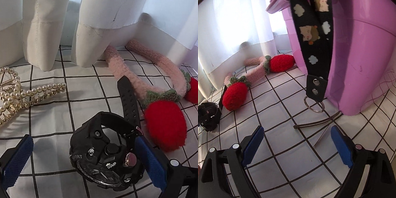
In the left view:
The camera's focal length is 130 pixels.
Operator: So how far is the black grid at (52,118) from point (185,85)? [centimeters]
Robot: roughly 21.1 centimetres
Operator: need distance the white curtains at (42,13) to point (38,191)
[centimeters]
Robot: roughly 18.1 centimetres
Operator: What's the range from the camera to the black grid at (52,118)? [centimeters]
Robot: roughly 12.7 centimetres
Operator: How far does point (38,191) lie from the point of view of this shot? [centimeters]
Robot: roughly 8.0 centimetres
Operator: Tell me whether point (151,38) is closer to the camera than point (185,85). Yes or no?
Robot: no
